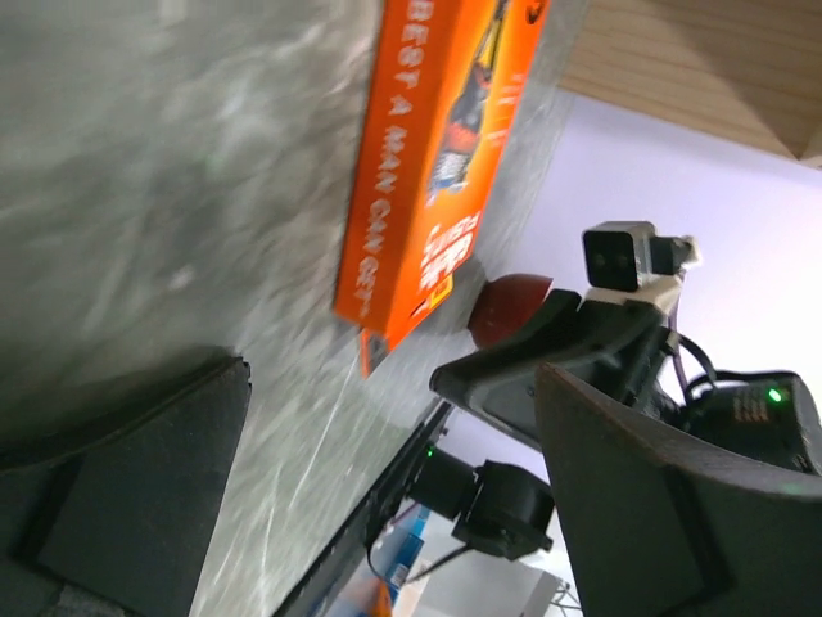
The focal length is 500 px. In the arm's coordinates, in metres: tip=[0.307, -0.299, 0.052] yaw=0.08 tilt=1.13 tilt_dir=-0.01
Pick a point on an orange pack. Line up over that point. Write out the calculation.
Orange pack: at (452, 64)
Where the gripper would land: (273, 320)
Error right in the image ≈ 0.075 m
Error up in the image ≈ 0.052 m
Image right, in the arm's axes = (cos(yaw), sin(yaw)) = (cos(0.08), sin(0.08)) = (0.997, 0.080)
Image up, in the arm's axes = (-sin(yaw), cos(yaw)) = (-0.080, 0.997)
Move = error right * image right + error up * image up = 0.075 * (0.997, 0.080) + 0.052 * (-0.080, 0.997) = (0.071, 0.058) m
Goal = tip + move = (0.307, -0.299) + (0.071, 0.058) = (0.378, -0.241) m
Distance to move = sqrt(0.071^2 + 0.058^2) = 0.092 m
Lined up already (within 0.02 m)? 0.092 >= 0.02, so no
